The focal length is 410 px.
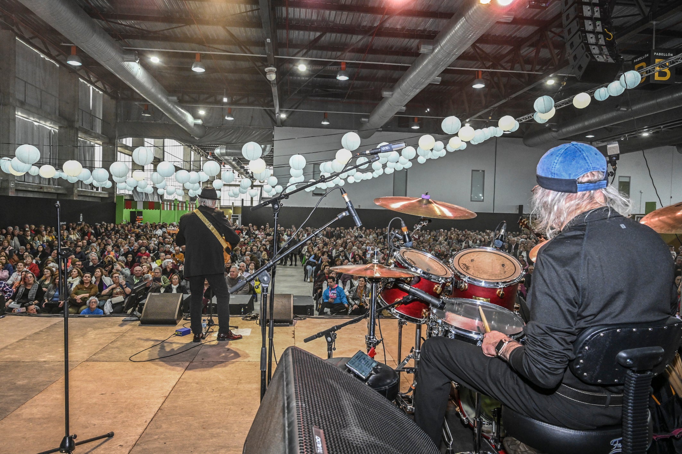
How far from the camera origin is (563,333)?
45.7 inches

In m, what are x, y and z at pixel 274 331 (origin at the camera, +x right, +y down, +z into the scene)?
(-0.67, 1.06, 4.13)

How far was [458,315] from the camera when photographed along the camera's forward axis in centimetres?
233

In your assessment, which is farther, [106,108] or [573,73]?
[106,108]

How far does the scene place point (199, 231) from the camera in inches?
143

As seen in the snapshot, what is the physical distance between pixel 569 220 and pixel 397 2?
779 centimetres

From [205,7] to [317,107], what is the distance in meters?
7.32

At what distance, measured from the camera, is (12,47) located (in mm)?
12141

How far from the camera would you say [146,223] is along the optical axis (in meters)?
21.3

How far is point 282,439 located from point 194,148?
2607cm

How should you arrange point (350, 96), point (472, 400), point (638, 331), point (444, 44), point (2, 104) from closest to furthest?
1. point (638, 331)
2. point (472, 400)
3. point (444, 44)
4. point (2, 104)
5. point (350, 96)

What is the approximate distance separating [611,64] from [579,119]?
33.4 ft

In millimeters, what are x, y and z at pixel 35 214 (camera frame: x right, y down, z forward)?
(-10383, -414, 13883)

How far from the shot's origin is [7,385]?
8.85 feet

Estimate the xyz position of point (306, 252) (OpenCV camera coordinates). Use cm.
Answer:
(-106, 78, 1266)

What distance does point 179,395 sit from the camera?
264cm

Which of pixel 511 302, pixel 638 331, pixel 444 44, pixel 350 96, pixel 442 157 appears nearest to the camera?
pixel 638 331

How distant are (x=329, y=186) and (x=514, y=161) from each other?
8984 millimetres

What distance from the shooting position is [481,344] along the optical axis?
1.75m

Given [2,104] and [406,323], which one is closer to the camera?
[406,323]

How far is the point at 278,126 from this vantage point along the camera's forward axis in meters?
17.2

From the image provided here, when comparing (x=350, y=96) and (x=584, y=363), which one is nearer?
(x=584, y=363)

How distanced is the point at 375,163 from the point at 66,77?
12.3 meters
